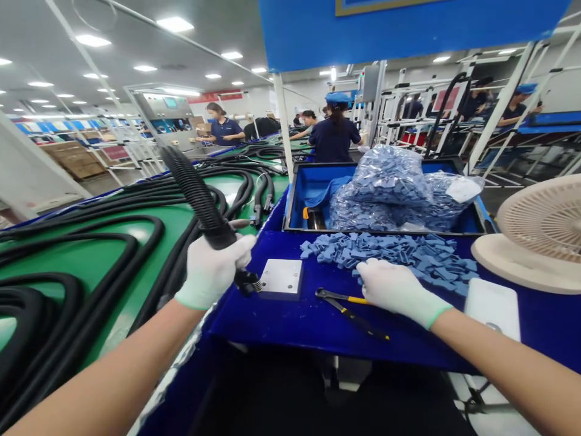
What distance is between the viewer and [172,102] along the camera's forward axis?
255.5cm

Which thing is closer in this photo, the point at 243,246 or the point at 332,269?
the point at 243,246

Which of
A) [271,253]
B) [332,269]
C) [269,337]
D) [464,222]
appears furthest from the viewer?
[464,222]

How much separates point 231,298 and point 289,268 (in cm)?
16.3

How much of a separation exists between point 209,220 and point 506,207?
558 millimetres

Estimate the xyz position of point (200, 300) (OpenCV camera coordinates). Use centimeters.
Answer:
(-12.5, 15.3, 27.1)

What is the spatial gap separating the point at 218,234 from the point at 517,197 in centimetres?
54.3

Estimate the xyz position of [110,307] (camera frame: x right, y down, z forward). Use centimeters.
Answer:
(-48.5, 32.0, 53.2)

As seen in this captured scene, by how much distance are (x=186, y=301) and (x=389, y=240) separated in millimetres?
501

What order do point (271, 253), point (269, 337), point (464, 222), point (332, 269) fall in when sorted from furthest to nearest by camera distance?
point (464, 222)
point (271, 253)
point (332, 269)
point (269, 337)

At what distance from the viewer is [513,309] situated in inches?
13.16

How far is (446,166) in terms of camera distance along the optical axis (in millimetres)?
744

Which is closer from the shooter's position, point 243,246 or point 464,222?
point 243,246

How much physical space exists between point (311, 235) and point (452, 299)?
393mm

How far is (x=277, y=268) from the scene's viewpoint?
454 mm

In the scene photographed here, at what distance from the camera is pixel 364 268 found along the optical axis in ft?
1.287

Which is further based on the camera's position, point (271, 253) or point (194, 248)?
point (271, 253)

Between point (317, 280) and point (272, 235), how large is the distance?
26.2 centimetres

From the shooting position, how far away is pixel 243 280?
34.5 cm

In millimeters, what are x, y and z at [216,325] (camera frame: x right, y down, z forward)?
(-151, 293, 397)

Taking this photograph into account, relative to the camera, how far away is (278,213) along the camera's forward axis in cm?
84.2

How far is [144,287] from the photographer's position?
2.017ft

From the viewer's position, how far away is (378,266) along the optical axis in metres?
0.378
